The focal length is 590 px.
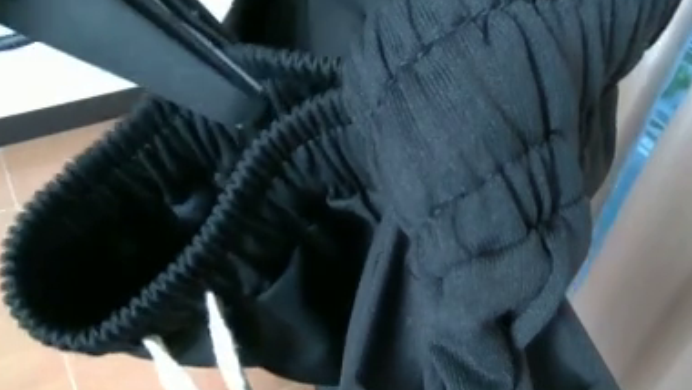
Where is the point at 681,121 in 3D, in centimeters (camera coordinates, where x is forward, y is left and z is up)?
(67.2, -40.7, 9.1)

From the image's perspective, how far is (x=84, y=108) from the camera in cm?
173.8

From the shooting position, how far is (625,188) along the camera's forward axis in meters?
0.793

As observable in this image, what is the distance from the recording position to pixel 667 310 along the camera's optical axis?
839mm

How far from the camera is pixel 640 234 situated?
0.808m

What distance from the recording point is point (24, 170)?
1.613 metres

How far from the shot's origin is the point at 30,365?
1225mm

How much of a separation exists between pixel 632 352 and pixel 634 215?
0.967 ft

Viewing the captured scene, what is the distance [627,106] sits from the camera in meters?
0.728

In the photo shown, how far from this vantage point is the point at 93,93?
1.740 meters

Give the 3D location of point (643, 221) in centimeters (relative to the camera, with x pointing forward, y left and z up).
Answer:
(79.3, -42.6, -3.7)

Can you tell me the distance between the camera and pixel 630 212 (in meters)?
0.807

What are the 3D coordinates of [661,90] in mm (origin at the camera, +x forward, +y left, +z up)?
(677, -383, 128)
